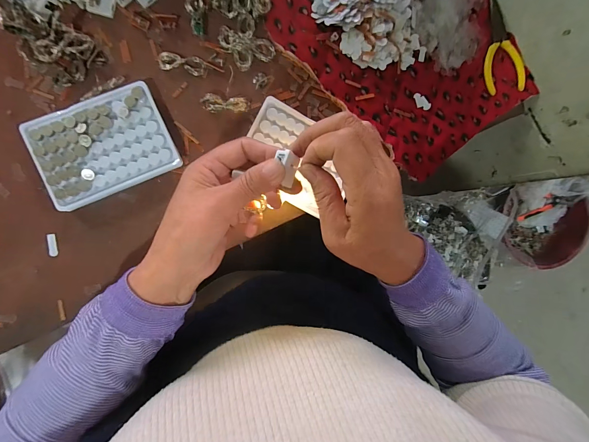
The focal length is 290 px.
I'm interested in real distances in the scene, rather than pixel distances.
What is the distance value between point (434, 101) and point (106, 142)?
0.38 meters

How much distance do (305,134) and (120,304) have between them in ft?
0.65

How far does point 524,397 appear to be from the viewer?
0.867 ft

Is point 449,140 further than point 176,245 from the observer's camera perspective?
Yes

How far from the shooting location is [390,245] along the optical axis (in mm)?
226

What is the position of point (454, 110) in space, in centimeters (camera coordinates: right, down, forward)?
(19.7, -13.7, 35.9)

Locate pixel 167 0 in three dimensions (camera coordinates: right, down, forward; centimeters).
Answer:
(-14.0, -24.3, 32.0)

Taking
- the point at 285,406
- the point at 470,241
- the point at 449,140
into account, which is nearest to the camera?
the point at 285,406

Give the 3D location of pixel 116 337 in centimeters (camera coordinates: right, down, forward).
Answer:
(-14.1, 9.2, 23.0)

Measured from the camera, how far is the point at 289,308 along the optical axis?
37.4 centimetres

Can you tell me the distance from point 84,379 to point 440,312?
309 mm

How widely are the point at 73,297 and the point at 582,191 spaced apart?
1.57 metres

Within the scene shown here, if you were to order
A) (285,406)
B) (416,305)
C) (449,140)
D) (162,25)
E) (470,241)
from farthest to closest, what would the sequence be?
(470,241) → (449,140) → (162,25) → (416,305) → (285,406)

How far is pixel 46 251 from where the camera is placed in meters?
0.31

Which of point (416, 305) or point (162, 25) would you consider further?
point (162, 25)

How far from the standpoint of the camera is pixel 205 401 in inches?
8.71

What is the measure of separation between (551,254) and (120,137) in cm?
156.5

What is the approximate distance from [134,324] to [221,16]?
33.0 cm

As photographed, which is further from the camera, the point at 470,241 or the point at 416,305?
the point at 470,241

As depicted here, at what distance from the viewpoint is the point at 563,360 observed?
1.36 m

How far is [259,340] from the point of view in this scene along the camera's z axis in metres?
0.28

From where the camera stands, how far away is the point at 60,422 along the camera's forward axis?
234 millimetres

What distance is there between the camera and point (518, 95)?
36.8 centimetres
